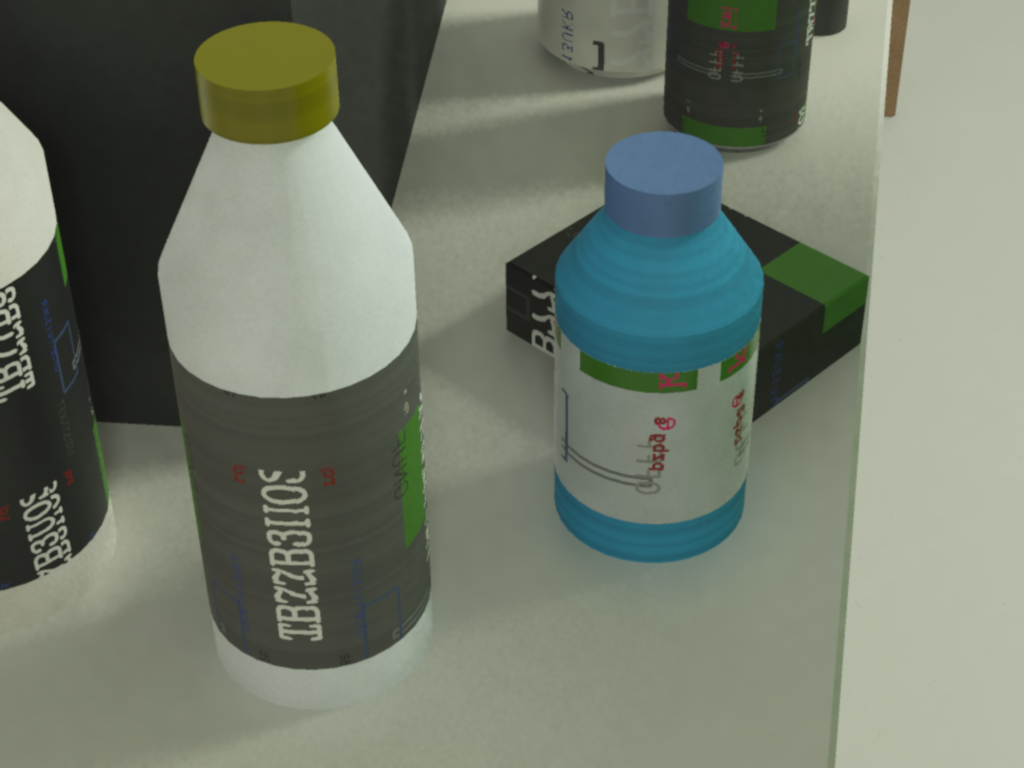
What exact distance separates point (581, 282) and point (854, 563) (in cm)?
121.6

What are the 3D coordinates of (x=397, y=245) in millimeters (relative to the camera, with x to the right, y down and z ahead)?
(-26, -31, 430)

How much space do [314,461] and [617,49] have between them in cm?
33.6

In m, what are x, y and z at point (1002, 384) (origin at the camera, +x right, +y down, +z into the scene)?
(0.478, 0.000, 1.850)

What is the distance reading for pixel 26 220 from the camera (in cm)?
45.4

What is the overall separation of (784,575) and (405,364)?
14.3cm

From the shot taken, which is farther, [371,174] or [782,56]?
[782,56]

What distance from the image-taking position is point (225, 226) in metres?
0.411

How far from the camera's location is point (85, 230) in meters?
0.537

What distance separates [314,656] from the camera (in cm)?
47.8

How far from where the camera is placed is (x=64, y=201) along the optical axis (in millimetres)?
531

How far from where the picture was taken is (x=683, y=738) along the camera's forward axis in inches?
18.95

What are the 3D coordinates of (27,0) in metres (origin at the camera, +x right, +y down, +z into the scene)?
(-0.126, -0.099, 0.492)

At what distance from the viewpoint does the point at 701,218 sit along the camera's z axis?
477 millimetres

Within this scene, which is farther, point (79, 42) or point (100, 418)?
point (100, 418)

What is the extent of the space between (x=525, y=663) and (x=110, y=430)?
159 millimetres

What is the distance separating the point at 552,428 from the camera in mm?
577

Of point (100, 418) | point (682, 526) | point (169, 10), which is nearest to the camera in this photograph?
point (169, 10)

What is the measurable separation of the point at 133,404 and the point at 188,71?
12.0cm

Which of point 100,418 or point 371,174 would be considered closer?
point 100,418

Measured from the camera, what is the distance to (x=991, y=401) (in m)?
1.830

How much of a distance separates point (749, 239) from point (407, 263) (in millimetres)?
200

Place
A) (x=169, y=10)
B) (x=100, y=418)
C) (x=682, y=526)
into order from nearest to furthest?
(x=169, y=10), (x=682, y=526), (x=100, y=418)
